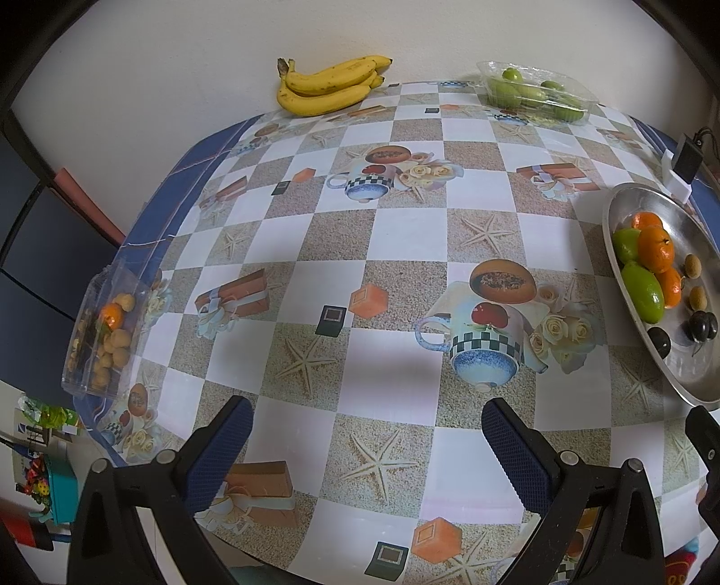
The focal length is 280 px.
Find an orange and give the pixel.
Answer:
(112, 316)

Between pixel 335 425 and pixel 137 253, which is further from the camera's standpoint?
pixel 137 253

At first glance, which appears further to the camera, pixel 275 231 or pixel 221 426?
pixel 275 231

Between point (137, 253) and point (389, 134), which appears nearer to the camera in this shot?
point (389, 134)

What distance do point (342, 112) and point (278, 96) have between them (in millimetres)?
135

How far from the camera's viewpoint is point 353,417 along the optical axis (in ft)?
0.576

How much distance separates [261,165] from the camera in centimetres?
34.4

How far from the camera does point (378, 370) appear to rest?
185 mm

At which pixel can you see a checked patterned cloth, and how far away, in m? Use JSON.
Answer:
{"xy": [396, 243], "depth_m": 0.226}

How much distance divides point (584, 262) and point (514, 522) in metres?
0.206

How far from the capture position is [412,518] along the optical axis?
5.36 inches

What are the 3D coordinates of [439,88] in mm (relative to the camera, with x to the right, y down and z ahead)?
(132, -402, 350)

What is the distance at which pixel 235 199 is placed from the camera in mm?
324

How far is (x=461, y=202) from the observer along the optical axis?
0.230m

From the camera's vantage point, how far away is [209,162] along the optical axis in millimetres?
427

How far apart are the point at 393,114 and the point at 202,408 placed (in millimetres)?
434

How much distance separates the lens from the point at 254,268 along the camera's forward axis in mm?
256

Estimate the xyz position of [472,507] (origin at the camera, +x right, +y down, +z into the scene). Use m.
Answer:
(0.066, 0.117, 0.130)

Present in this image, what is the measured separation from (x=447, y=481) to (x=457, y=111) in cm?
43.2
